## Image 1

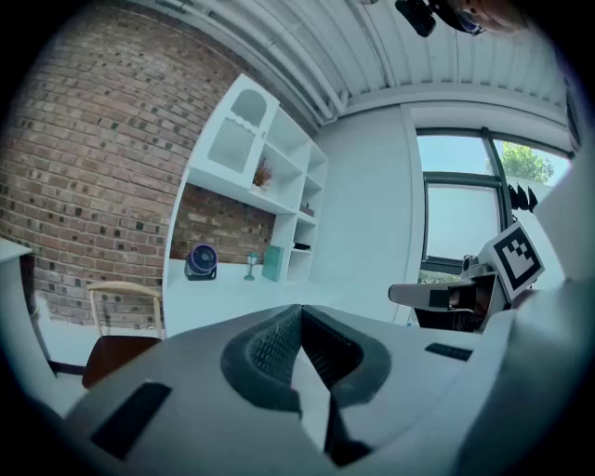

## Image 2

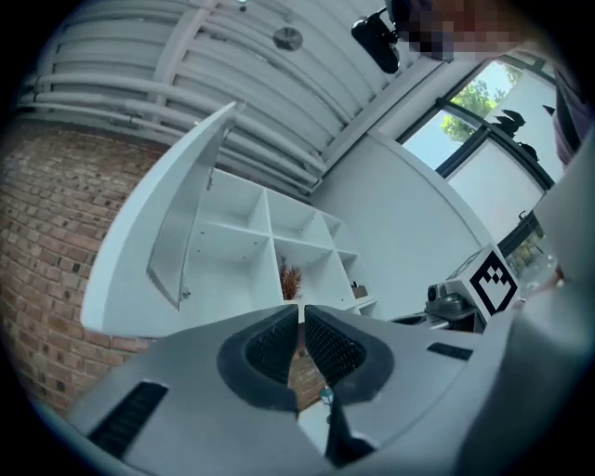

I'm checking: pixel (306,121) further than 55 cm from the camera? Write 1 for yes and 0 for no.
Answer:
1
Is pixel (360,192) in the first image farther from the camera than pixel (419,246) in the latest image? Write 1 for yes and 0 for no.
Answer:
1
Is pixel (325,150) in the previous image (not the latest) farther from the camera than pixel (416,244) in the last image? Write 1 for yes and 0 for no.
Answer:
1
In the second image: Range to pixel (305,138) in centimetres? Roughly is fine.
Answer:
141
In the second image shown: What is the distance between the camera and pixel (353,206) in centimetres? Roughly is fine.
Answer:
126
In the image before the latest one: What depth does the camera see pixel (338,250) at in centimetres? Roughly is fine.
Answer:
118
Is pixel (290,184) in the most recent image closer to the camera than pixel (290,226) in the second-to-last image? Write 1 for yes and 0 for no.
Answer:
0
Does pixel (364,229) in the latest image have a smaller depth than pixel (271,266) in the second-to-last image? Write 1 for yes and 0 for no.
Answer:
0
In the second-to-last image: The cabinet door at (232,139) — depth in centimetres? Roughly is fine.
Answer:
56
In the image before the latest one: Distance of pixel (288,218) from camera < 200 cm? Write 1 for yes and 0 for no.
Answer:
1
